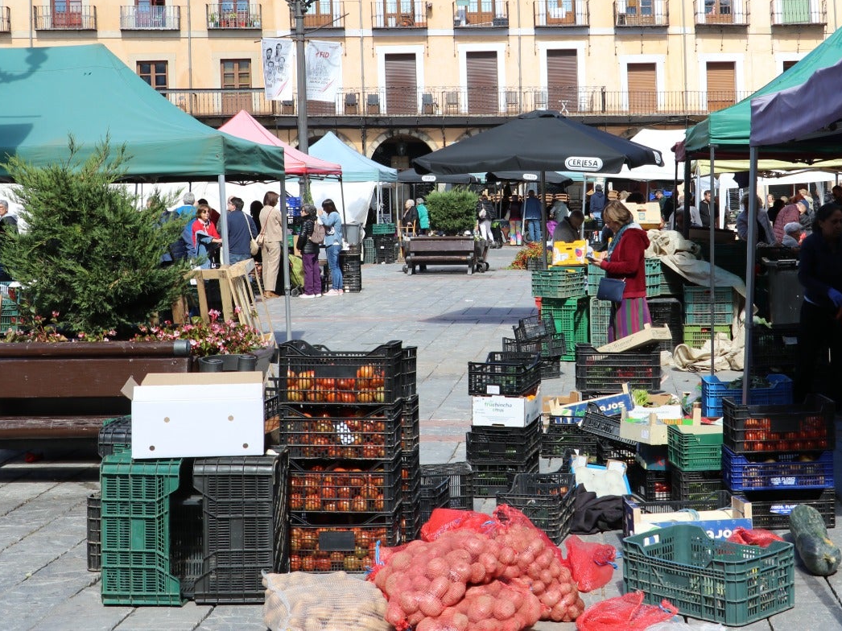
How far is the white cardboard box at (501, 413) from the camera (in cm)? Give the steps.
Edges: (472, 411), (539, 411)
Actual size ~ 35.1 cm
Apparent size = 539 - 472 = 67 px
Focal length ~ 1200 px
Distance = focal length * actual size / apparent size = 1200 * 35.1 / 67 = 628.7 cm
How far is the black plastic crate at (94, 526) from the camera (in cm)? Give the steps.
Edges: (93, 492), (93, 571)
Actual size ~ 34.9 cm
Apparent size = 571 - 492 = 79 px
Distance = focal length * actual size / apparent size = 1200 * 34.9 / 79 = 530.1 cm
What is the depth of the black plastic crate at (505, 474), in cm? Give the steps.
Edges: (472, 477), (538, 468)
Actual size ~ 35.0 cm
Apparent size = sqrt((538 - 472)**2 + (477 - 468)**2) = 67 px
Distance = focal length * actual size / apparent size = 1200 * 35.0 / 67 = 626.9 cm
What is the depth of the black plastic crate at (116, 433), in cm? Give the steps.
Edges: (129, 415), (101, 457)
Actual size ~ 22.1 cm
Apparent size = sqrt((129 - 101)**2 + (457 - 415)**2) = 50 px
Distance = focal length * actual size / apparent size = 1200 * 22.1 / 50 = 530.4 cm
